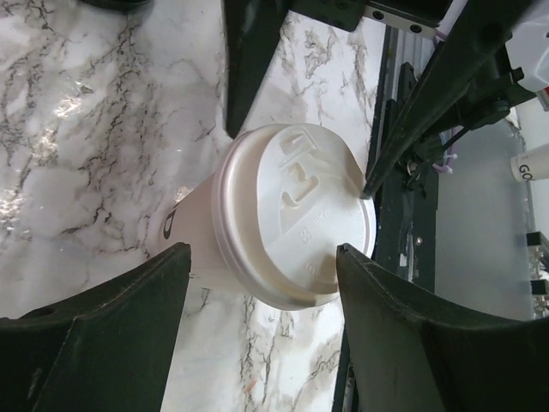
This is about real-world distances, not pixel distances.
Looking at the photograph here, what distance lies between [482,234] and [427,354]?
61.8 cm

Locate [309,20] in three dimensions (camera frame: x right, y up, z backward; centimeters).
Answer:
(3.8, 22.4, -39.4)

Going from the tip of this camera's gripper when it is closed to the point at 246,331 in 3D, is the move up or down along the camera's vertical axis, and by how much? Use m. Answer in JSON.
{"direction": "down", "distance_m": 0.073}

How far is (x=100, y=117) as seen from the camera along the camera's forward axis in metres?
0.218

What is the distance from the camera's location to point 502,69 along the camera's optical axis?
36.9 cm

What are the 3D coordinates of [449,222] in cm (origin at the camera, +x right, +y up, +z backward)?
(26.5, -1.9, -51.1)

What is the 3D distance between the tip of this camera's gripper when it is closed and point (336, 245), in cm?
3.4

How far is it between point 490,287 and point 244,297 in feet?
1.604

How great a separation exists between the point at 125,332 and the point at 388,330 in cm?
6.8

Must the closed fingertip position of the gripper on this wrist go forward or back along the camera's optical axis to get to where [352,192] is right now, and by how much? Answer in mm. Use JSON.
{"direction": "forward", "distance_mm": 20}

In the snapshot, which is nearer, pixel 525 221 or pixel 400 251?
pixel 400 251

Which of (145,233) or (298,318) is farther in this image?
(298,318)

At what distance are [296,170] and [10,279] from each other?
15.7cm

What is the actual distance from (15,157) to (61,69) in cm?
6.5

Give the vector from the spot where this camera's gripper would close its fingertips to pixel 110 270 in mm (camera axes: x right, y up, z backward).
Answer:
(-95, -18, -53)

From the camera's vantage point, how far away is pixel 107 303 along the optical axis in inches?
3.27

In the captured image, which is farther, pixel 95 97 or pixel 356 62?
pixel 356 62

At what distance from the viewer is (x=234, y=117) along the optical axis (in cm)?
17.0

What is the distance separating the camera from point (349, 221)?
0.537 ft

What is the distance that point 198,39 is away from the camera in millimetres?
284

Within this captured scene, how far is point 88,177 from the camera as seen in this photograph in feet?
0.676

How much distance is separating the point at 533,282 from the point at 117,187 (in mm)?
819

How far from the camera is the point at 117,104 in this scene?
227 mm

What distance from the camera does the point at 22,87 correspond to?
0.635ft

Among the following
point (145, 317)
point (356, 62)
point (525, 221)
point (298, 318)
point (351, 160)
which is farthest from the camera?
point (525, 221)

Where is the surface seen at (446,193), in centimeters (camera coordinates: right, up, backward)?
(26.6, 2.6, -52.4)

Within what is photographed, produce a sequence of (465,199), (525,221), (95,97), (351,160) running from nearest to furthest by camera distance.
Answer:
(351,160) → (95,97) → (465,199) → (525,221)
